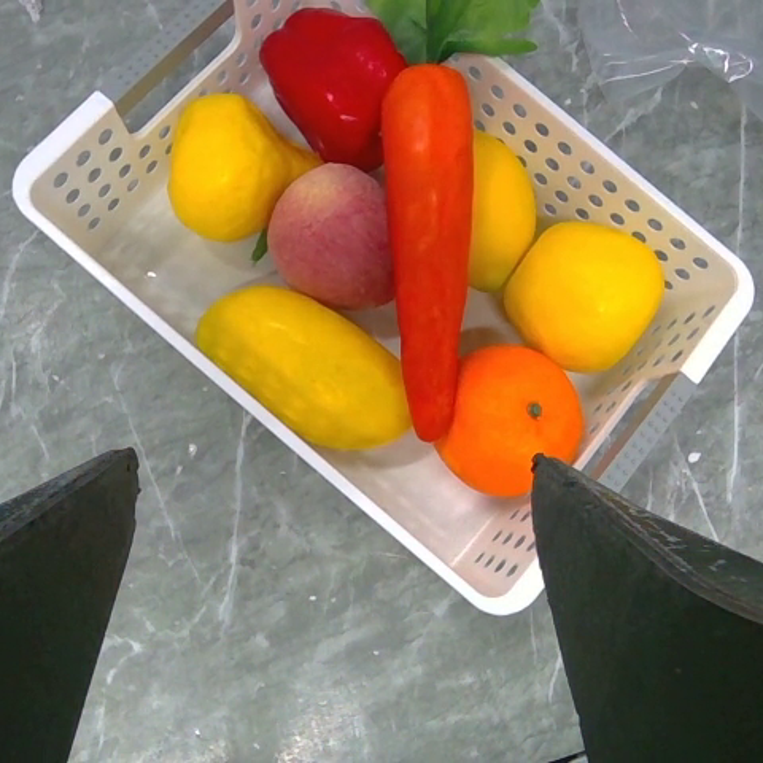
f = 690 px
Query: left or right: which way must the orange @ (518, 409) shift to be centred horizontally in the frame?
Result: left
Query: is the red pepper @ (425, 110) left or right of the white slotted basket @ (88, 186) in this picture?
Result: right
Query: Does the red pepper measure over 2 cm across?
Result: yes
